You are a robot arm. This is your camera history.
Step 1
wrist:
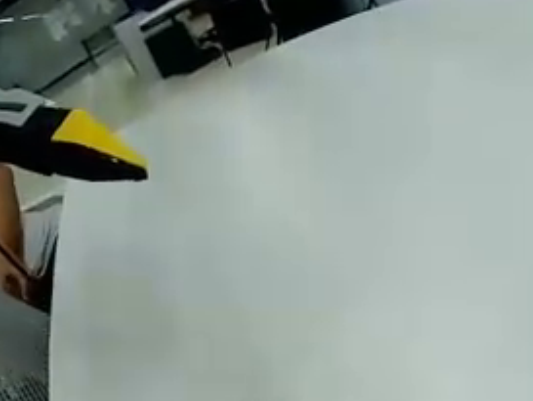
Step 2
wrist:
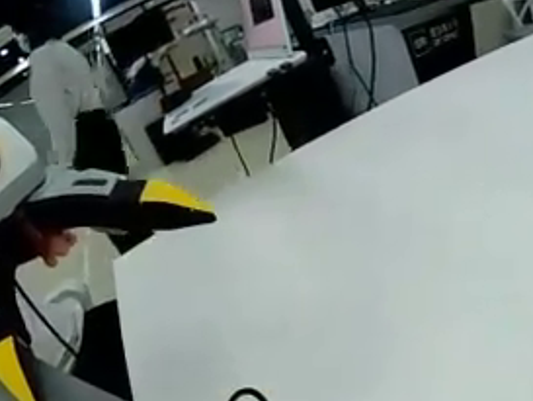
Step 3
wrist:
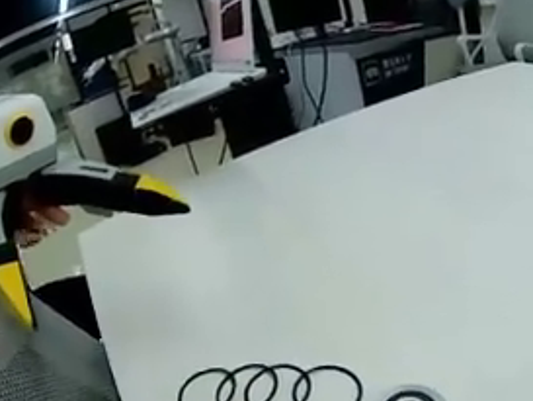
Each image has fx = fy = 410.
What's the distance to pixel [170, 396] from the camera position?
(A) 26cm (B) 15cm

(A)

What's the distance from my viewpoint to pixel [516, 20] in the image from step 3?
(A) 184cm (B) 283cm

(A)

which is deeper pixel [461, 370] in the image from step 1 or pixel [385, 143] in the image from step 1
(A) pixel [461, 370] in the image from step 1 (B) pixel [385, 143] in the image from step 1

(B)

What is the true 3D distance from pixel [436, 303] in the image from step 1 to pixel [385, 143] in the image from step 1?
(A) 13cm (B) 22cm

(A)

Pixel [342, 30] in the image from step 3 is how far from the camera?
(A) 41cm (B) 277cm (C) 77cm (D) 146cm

(B)

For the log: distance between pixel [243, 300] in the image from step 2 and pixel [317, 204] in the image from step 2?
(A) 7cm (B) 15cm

(B)

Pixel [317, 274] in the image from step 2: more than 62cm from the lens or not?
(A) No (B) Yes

(A)

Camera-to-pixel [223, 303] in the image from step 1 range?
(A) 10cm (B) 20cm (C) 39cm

(B)

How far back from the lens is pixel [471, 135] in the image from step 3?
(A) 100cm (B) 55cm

(B)

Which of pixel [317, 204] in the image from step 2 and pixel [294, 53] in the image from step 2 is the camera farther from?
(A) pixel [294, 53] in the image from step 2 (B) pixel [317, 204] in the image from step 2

(A)

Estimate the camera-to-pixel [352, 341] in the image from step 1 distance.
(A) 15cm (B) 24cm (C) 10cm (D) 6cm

(A)

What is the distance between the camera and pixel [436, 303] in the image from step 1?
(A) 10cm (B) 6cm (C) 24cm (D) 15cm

(D)

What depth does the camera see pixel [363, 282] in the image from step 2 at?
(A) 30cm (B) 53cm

(A)

